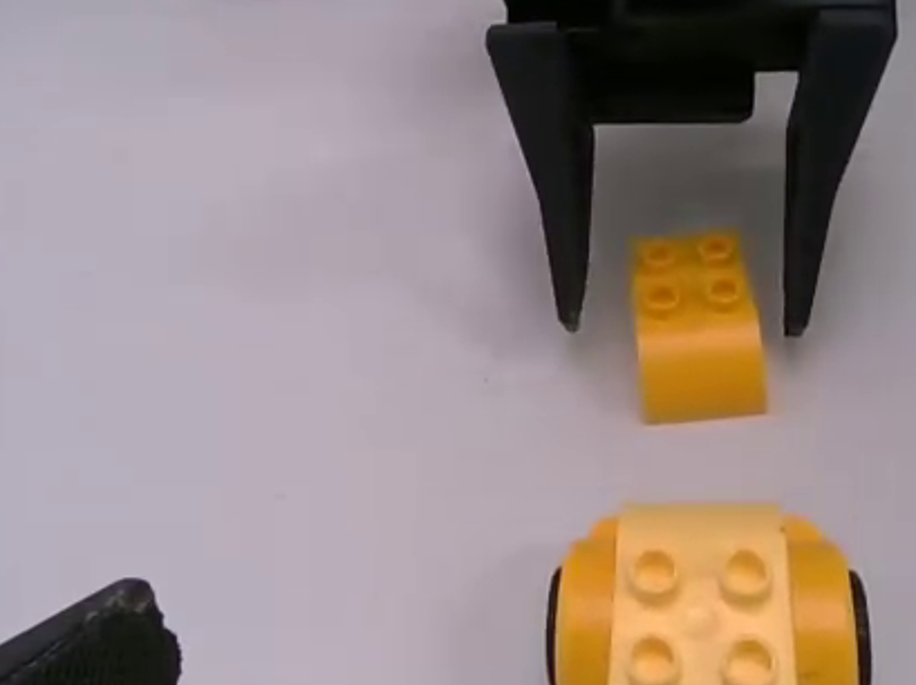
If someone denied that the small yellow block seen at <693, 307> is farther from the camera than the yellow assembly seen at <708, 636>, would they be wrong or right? wrong
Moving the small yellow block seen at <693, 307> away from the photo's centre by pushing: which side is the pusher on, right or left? left
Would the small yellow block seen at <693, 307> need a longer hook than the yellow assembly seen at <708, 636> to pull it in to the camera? yes
